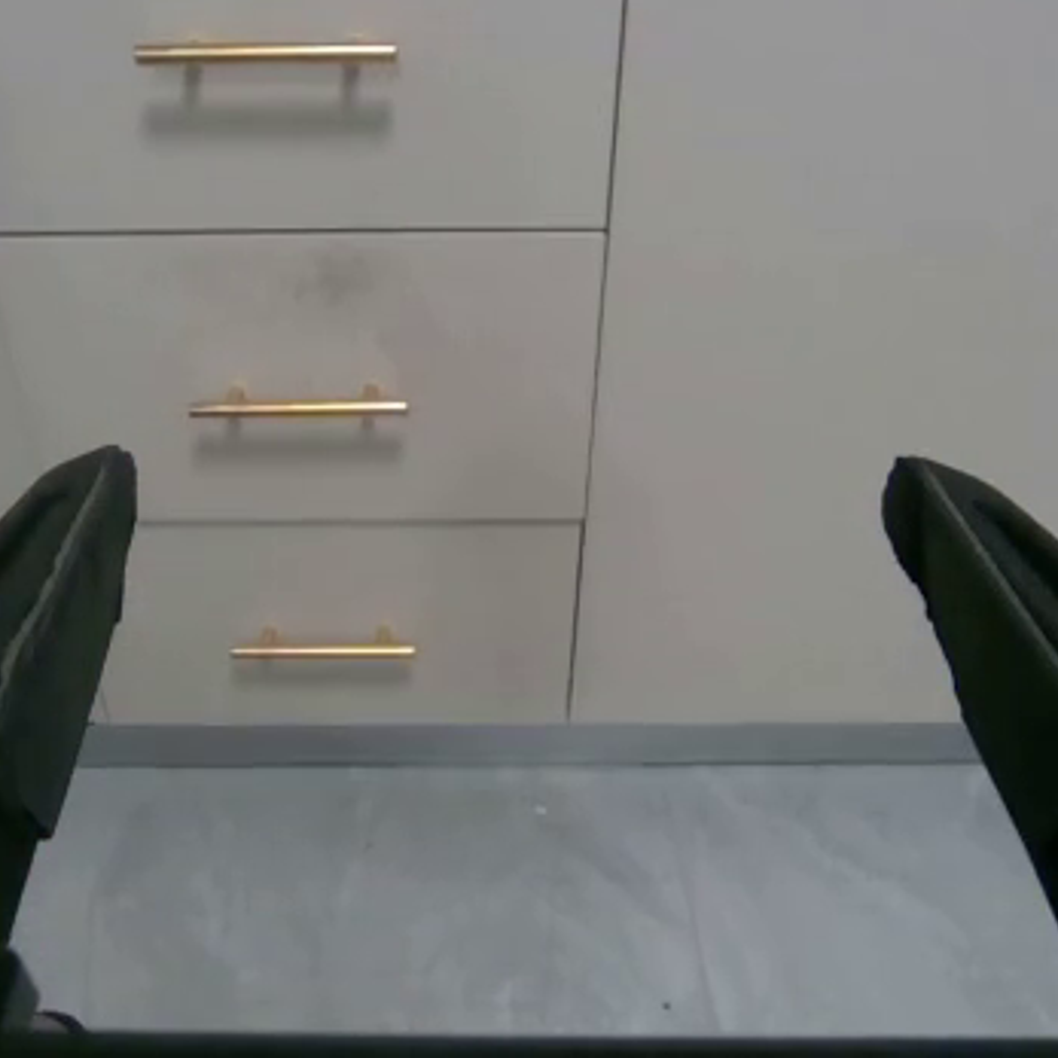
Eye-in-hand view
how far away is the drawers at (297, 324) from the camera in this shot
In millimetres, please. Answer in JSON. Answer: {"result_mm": 670}
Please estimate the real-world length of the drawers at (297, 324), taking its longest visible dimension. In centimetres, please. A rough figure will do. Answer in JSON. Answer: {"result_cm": 40}
